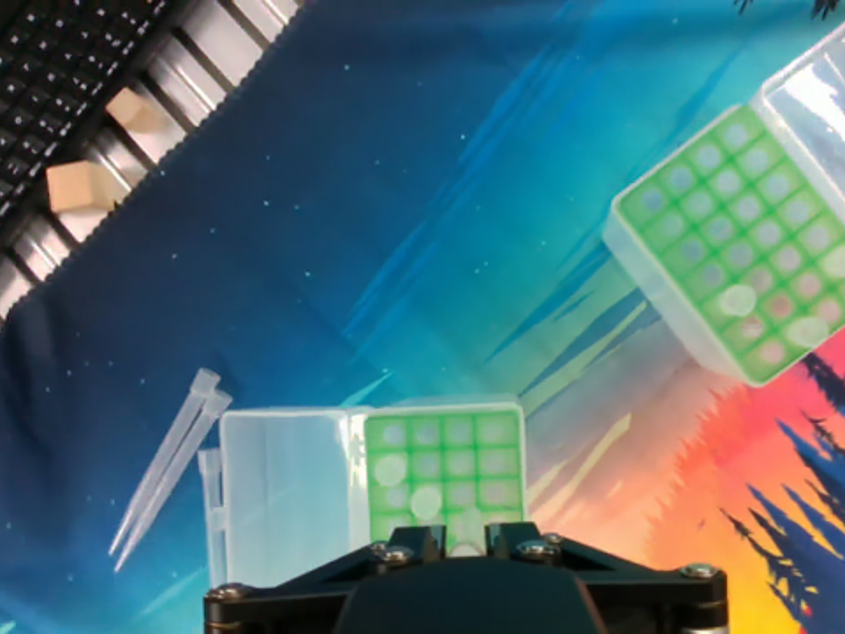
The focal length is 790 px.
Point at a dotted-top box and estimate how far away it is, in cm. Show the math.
Location: (757, 252)
Endpoints: (678, 152), (824, 338)
Size in pixels = √((824 - 678)² + (338 - 152)²) = 236 px
Actual size ≈ 12.0 cm
Distance = focal length × actual size / size in pixels = 790 × 12.0 / 236 = 40.2 cm
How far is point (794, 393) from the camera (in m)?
0.543
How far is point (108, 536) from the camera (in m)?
0.576
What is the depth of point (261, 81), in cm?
57.0
